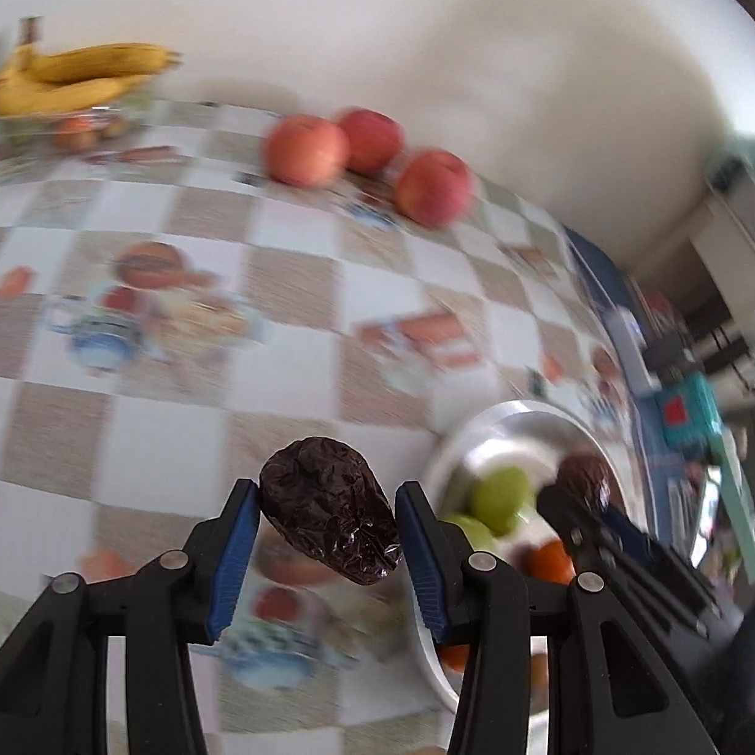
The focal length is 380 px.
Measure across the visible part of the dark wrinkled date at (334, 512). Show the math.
Physical size ~ 3.4 cm
Edge pixels: (285, 540), (380, 487)
Size in the image = sqrt((380 - 285)**2 + (540 - 487)**2) = 109 px
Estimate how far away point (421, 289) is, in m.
0.274
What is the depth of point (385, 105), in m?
0.345
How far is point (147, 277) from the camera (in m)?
0.215
